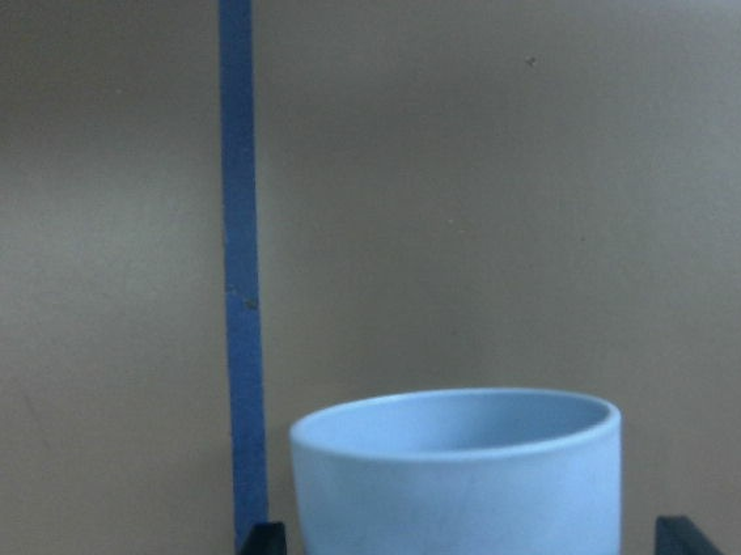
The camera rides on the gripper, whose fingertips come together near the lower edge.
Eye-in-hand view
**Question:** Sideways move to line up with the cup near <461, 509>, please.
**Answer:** left: 0.3 centimeters

